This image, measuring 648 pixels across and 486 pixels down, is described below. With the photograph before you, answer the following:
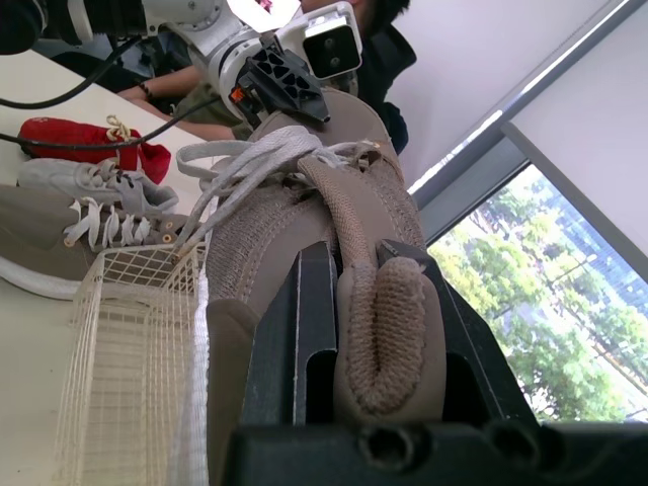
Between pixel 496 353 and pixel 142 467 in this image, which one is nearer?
pixel 496 353

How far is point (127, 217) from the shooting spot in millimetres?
386

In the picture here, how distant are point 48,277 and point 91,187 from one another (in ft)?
0.362

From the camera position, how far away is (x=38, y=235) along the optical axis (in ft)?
1.078

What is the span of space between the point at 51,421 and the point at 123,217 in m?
0.187

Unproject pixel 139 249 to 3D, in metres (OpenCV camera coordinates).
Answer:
(-0.155, 0.004, 0.326)

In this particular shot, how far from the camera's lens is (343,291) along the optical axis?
69mm

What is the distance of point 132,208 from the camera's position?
0.429m

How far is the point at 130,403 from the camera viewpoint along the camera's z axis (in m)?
0.334

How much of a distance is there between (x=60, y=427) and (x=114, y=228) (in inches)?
6.82

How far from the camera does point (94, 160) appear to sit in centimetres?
44.9

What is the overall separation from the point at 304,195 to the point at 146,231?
0.316 meters

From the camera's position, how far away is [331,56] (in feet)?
0.942

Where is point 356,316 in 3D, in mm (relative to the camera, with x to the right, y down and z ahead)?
(5, 12, 64)

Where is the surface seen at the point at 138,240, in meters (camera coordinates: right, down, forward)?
(-0.182, -0.004, 0.378)

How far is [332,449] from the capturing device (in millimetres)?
47

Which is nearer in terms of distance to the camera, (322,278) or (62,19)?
(322,278)

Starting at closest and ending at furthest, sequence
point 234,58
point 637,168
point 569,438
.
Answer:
point 569,438
point 234,58
point 637,168

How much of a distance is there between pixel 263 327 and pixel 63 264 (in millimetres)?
348

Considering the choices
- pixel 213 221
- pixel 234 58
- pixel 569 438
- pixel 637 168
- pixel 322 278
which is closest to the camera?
pixel 569 438

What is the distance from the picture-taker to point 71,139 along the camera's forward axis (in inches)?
17.27

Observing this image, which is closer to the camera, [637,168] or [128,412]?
[128,412]
